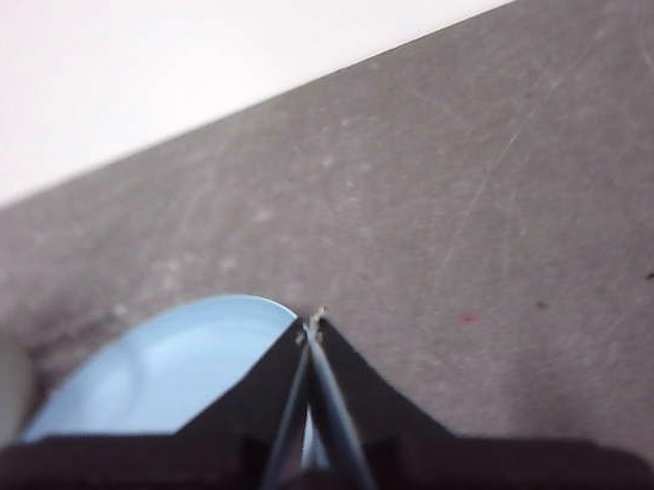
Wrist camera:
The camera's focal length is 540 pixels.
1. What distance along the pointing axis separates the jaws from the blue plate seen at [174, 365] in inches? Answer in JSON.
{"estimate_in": 7.3}
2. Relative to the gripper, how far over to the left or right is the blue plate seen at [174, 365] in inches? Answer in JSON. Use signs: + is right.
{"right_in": -3.5}
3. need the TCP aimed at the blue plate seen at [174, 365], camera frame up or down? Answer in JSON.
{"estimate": "down"}
